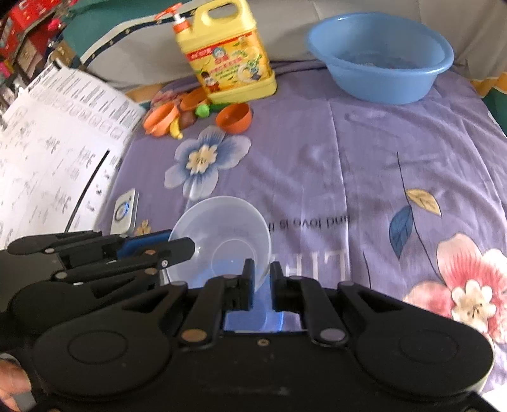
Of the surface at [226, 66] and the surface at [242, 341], the surface at [242, 341] is higher.
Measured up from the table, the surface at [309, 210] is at 0.0 centimeters.
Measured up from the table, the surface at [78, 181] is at 6.2 centimeters.
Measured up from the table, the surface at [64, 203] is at 6.9 centimeters.
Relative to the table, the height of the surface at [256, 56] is 9.3 centimeters.
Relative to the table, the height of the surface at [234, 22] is 17.2 centimeters.
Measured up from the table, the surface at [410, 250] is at 0.0 centimeters.
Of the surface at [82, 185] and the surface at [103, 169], the surface at [82, 185] is higher.
